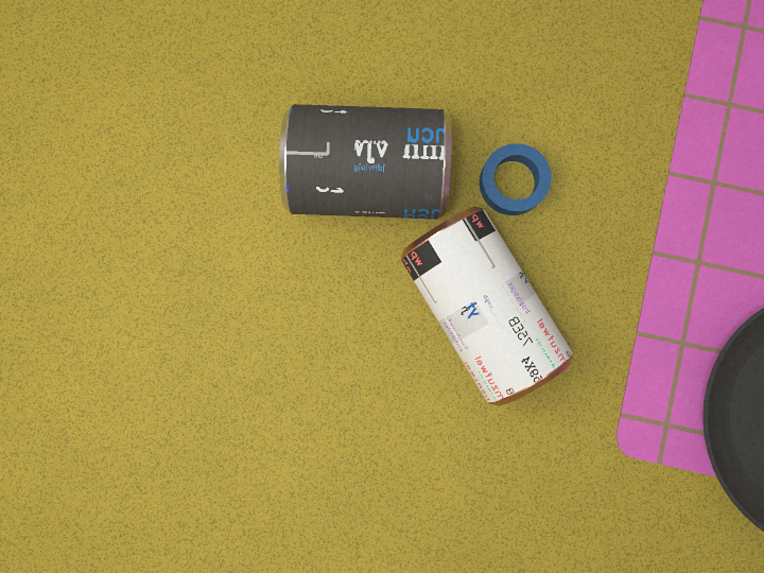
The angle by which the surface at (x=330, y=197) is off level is 53°.
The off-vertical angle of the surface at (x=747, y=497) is 66°.
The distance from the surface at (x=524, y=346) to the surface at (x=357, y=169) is 155 millimetres.
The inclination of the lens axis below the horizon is 86°.
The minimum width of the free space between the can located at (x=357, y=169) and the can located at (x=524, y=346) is 6 millimetres.
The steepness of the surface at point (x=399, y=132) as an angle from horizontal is 19°.
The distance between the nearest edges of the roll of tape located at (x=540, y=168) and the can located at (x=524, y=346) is 14 millimetres.
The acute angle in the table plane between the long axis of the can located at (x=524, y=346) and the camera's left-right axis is 59°.
